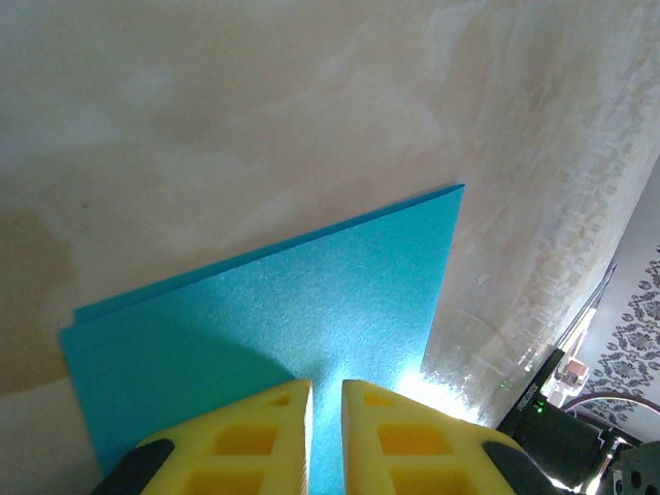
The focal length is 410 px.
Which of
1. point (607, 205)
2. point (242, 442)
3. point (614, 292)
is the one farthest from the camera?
point (614, 292)

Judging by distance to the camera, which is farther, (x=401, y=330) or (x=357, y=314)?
(x=401, y=330)

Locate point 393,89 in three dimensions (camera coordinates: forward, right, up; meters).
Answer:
(0.076, 0.013, 0.030)

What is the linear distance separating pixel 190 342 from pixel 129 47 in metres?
0.04

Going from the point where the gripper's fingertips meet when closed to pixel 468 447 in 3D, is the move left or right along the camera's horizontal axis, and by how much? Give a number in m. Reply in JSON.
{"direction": "right", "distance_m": 0.022}

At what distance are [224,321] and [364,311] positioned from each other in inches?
1.67

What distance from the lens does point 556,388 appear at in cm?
49.9

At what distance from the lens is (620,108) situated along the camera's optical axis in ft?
0.72

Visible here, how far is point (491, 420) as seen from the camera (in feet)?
1.05

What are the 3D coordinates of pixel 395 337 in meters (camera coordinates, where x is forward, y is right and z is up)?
(0.120, 0.021, -0.026)

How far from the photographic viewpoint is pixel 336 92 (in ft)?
0.22

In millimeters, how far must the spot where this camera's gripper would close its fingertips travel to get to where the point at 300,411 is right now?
20

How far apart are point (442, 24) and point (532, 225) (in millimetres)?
130

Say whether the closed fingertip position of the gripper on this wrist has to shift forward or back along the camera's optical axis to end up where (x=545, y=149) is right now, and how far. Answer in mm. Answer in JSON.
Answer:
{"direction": "forward", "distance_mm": 60}

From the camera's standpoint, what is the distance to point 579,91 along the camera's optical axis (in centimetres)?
15.5

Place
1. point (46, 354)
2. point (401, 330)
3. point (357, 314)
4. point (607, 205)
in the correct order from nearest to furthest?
1. point (46, 354)
2. point (357, 314)
3. point (401, 330)
4. point (607, 205)

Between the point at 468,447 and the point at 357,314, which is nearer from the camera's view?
the point at 468,447

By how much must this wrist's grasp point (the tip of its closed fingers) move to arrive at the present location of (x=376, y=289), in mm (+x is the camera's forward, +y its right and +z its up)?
(7, 12, 25)

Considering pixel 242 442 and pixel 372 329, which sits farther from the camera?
pixel 372 329

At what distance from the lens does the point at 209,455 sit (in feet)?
0.20

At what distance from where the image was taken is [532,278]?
0.742 ft

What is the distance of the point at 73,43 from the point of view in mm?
39

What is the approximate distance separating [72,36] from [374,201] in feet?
0.20

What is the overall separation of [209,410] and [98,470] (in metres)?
0.02

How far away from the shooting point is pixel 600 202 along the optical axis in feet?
0.95

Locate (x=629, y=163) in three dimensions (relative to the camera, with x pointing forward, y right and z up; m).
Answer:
(0.319, 0.243, 0.070)
